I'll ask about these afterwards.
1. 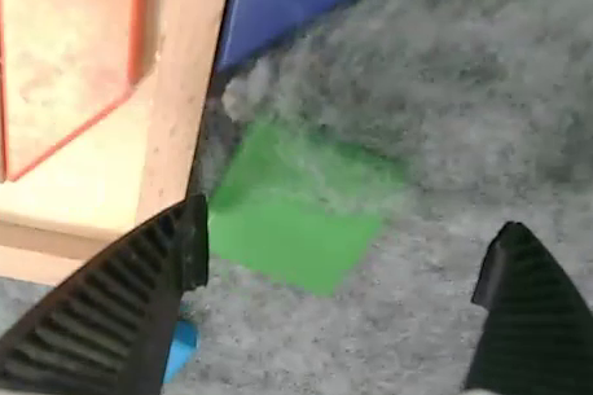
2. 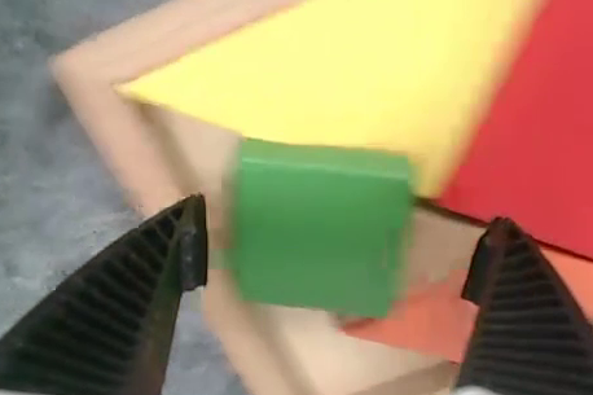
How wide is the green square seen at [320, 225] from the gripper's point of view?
~3.6 cm
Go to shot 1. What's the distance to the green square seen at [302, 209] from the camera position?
~13.0 cm
